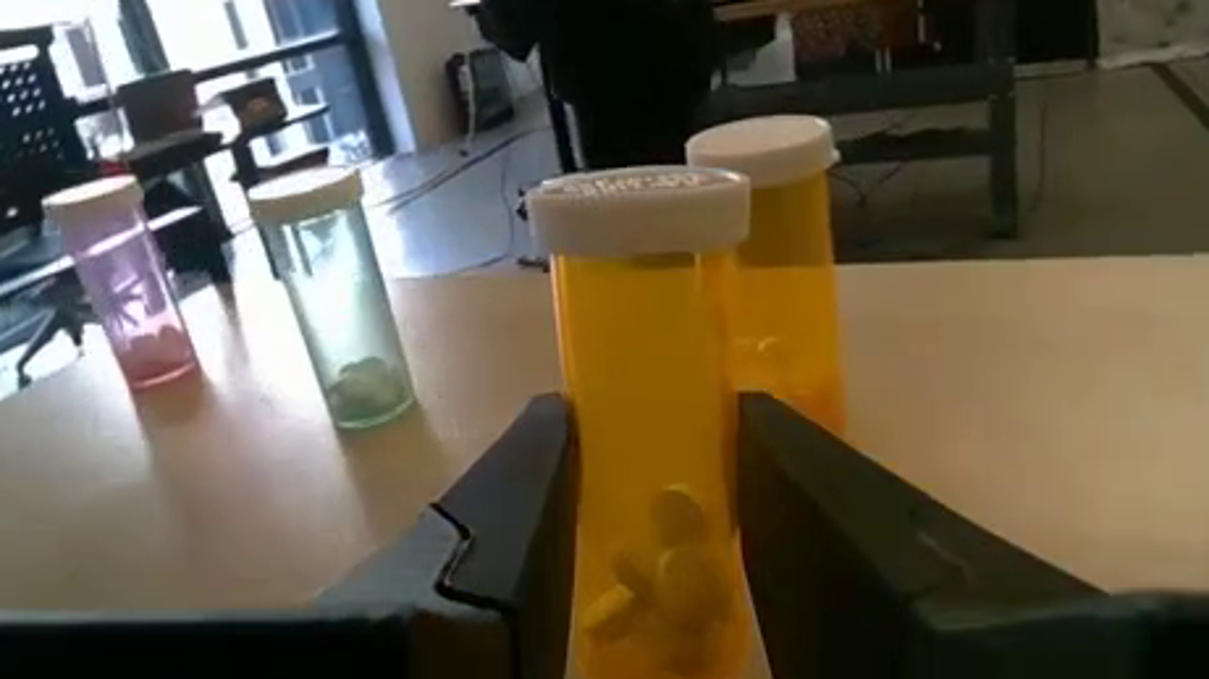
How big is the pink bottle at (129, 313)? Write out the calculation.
Real span ≈ 6.6 cm
Edges: (86, 184), (153, 386)
Apparent span = √((153 - 86)² + (386 - 184)²) = 213 px
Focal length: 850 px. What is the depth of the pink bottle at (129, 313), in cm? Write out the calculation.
Distance from the camera = focal length · real span / apparent span = 850 · 6.6 / 213 = 26.3 cm
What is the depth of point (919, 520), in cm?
7.2
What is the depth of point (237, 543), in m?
0.18
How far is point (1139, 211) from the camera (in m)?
2.66
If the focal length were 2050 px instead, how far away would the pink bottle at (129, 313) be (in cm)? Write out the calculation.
Distance from the camera = focal length · real span / apparent span = 2050 · 6.6 / 213 = 63.5 cm
